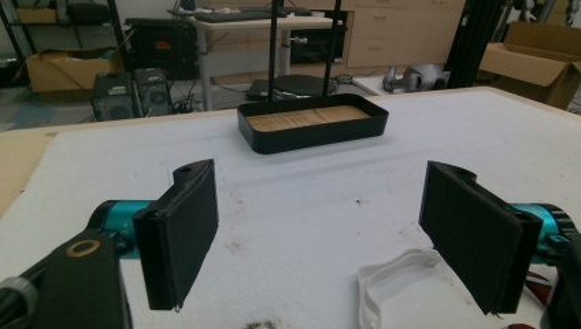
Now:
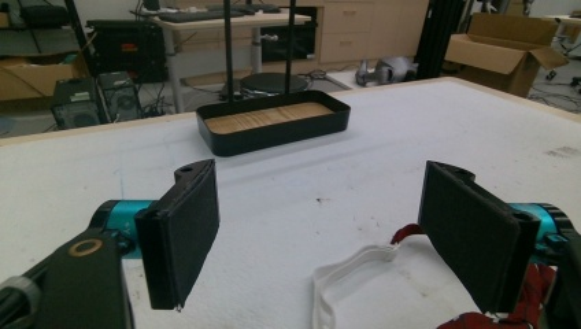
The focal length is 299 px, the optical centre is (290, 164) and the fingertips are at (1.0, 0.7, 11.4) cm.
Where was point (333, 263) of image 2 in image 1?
[377, 264]
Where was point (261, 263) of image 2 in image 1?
[304, 259]
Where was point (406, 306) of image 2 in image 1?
[450, 312]
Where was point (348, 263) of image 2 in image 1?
[392, 265]
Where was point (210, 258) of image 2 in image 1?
[254, 251]
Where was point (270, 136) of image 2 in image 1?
[308, 136]
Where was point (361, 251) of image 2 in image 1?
[404, 254]
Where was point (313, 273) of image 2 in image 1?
[357, 272]
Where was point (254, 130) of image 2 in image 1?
[292, 130]
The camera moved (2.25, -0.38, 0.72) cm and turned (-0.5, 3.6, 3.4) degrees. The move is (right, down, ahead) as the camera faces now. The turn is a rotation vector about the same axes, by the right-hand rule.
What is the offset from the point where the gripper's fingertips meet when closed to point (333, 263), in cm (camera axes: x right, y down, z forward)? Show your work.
Same point in image 1: (377, 264)
Lens distortion: small
Without the rotation = (377, 264) rotated by (0.5, -3.6, -3.4) degrees = (362, 255)
Shift in x = 362 - 333 = 29 px
Pixels from centre = 362 - 290 = 72 px
Depth = (focal length * move right - pixels from centre * move ahead) / shift = (299 * 2.25 - 72 * 0.72) / 29 = (672.75 - 51.84) / 29 = 620.91 / 29 = 21.4 cm
Right of the camera = (x - centre x) * depth / focal length = (333 - 290) * 21.4 / 299 = 3.1 cm
Down from the camera = (y - centre y) * depth / focal length = (263 - 164) * 21.4 / 299 = 7.1 cm
From the fingertips = (right, down, depth) - fingertips = (3.1, 7.1, 21.4) - (1.0, 0.7, 11.4) = (2.1, 6.4, 10.0) cm
Would closing now pinch that exact spot? no
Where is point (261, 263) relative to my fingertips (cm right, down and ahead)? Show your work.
Same point in image 1: (304, 259)
Lens distortion: small
Without the rotation = (304, 259) rotated by (0.5, -3.6, -3.4) degrees = (291, 256)
Shift in x = 291 - 261 = 30 px
Pixels from centre = 291 - 290 = 1 px
Depth = (focal length * move right - pixels from centre * move ahead) / shift = (299 * 2.25 - 1 * 0.72) / 30 = (672.75 - 0.72) / 30 = 672.03 / 30 = 22.4 cm
Right of the camera = (x - centre x) * depth / focal length = (261 - 290) * 22.4 / 299 = -2.2 cm
Down from the camera = (y - centre y) * depth / focal length = (263 - 164) * 22.4 / 299 = 7.4 cm
From the fingertips = (right, down, depth) - fingertips = (-2.2, 7.4, 22.4) - (1.0, 0.7, 11.4) = (-3.2, 6.7, 11.0) cm
Would closing now pinch that exact spot? no
